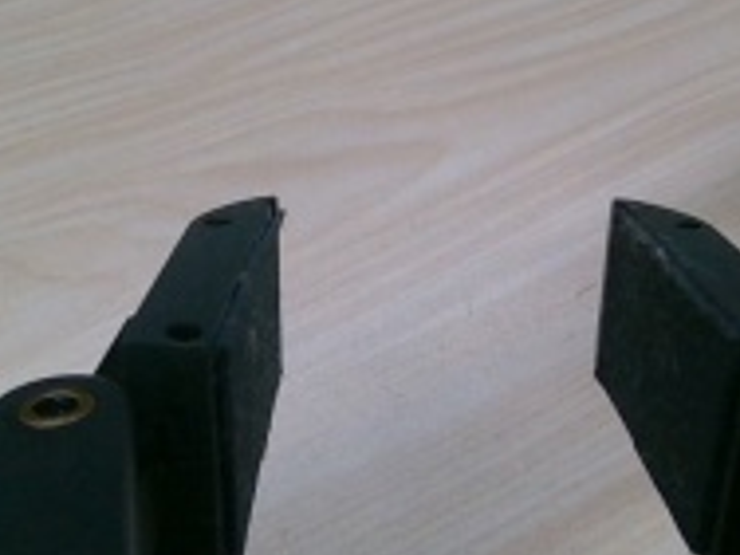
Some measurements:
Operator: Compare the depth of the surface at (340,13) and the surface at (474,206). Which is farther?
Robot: The surface at (340,13).
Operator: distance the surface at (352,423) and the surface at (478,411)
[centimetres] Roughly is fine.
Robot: 3 cm.
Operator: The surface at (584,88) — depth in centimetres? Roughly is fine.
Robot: 26 cm.
